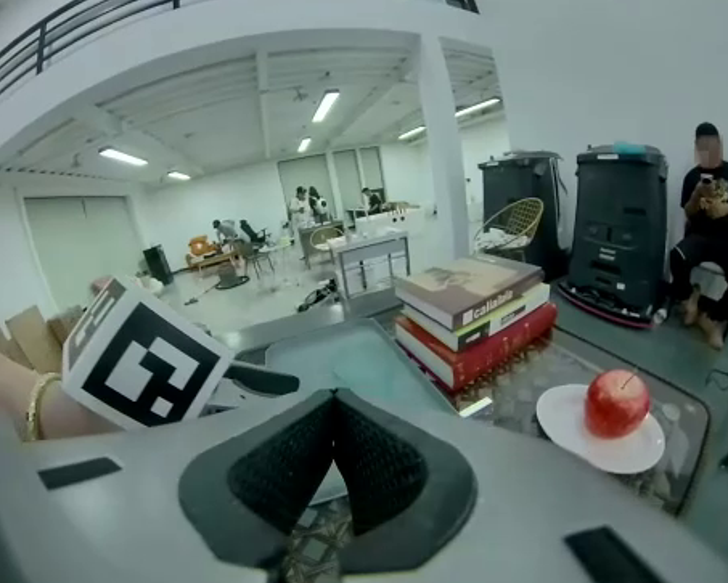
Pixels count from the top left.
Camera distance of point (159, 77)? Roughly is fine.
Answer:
138 centimeters
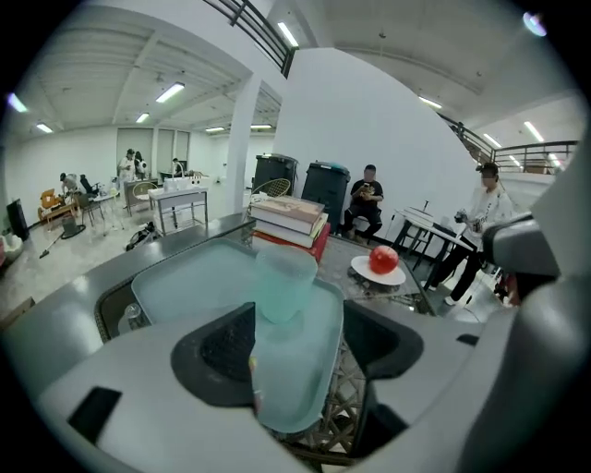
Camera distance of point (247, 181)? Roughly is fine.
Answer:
569 centimeters
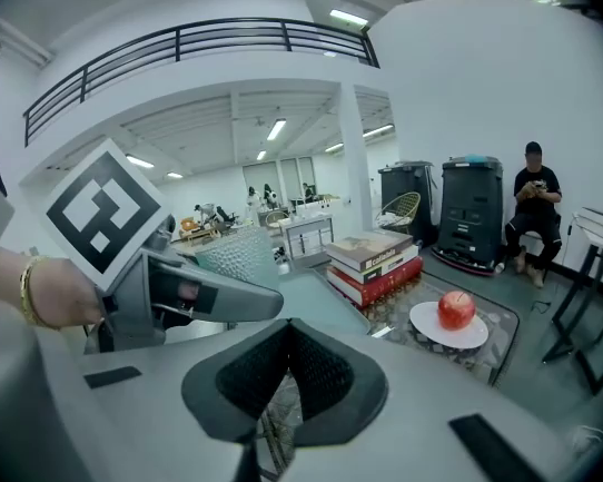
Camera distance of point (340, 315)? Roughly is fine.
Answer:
39 centimeters
